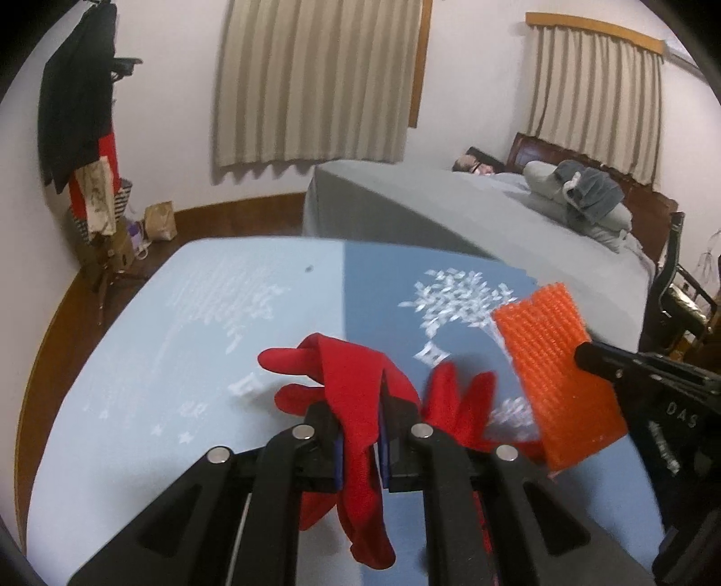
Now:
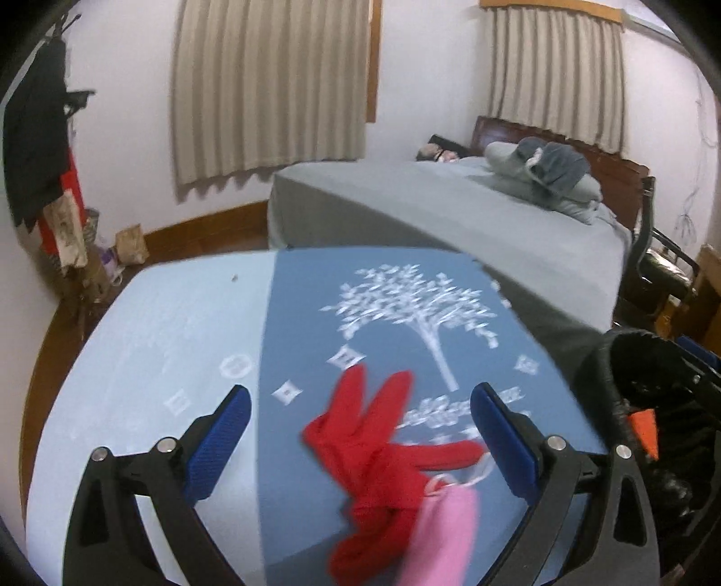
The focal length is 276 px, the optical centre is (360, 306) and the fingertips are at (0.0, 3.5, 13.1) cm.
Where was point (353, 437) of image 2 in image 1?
[454, 430]
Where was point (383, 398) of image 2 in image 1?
[474, 396]
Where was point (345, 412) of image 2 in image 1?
[444, 407]
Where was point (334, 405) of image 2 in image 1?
[432, 399]
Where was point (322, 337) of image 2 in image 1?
[404, 332]
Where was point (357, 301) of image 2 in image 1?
[432, 301]
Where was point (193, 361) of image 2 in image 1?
[265, 343]
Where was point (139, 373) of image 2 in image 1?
[196, 350]
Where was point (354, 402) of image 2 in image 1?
[450, 398]
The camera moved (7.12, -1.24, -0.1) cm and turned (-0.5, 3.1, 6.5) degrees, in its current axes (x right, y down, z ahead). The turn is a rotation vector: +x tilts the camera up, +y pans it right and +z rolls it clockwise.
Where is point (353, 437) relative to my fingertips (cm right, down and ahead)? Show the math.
In image 1: (454, 430)
Lens distortion: too large to triangulate
Depth ≈ 18.0 cm
Right of the camera ≈ -0.5 cm
Down from the camera ≈ 9.2 cm
From the fingertips = (right, down, depth) - fingertips = (-0.5, 9.2, 18.0) - (0.0, 3.5, 13.1) = (-0.5, 5.7, 4.9) cm
Would the fingertips close on that exact spot? no
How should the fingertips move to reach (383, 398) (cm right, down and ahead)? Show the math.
In image 1: (474, 396)
Lens distortion: too large to triangulate
Depth ≈ 21.2 cm
Right of the camera ≈ 1.9 cm
Down from the camera ≈ 7.4 cm
From the fingertips = (right, down, depth) - fingertips = (1.9, 7.4, 21.2) - (0.0, 3.5, 13.1) = (1.9, 3.9, 8.1) cm
Would the fingertips close on that exact spot? no
